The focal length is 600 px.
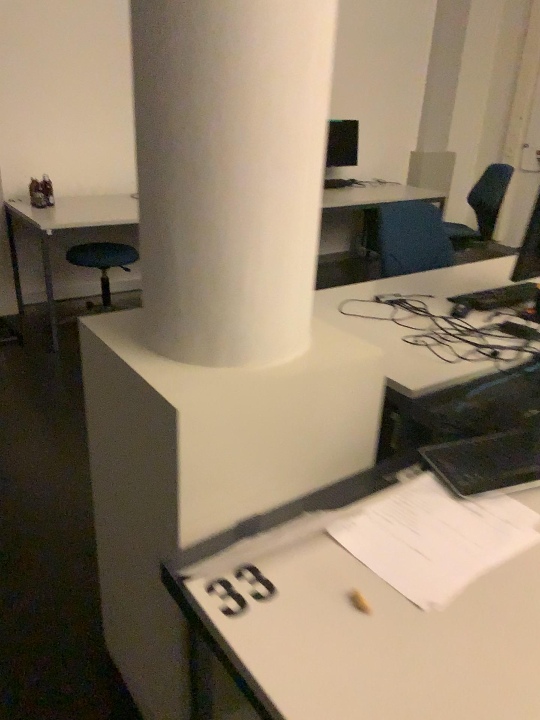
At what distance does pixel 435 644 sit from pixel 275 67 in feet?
2.84

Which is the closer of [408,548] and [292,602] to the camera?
[292,602]

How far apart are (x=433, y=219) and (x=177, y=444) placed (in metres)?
2.16

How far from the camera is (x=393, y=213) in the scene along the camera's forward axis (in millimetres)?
2645

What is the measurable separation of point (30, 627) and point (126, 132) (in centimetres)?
331

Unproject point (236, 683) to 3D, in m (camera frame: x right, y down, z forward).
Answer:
(-0.07, 0.67, 1.21)

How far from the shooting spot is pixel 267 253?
1.01 m

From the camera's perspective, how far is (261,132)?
0.92 m

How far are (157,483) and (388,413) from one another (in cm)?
83

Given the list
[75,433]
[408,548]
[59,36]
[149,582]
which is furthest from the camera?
[59,36]

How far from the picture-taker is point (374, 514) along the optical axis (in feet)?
3.54

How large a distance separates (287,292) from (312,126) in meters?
0.28

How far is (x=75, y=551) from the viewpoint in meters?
1.97

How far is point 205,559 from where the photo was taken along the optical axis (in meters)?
1.00

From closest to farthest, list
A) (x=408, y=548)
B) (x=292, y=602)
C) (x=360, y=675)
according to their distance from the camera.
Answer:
(x=360, y=675) → (x=292, y=602) → (x=408, y=548)

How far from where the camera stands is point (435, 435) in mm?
1579

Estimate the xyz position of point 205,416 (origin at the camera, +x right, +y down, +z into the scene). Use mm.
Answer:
(-104, 105, 978)

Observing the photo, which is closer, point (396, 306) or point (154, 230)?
point (154, 230)

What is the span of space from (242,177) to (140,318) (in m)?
0.39

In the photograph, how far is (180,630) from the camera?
1165 millimetres

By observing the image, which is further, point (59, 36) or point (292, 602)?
point (59, 36)

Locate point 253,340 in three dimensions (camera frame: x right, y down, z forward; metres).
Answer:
(-0.03, -0.02, 1.07)

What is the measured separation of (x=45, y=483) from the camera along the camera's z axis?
230cm
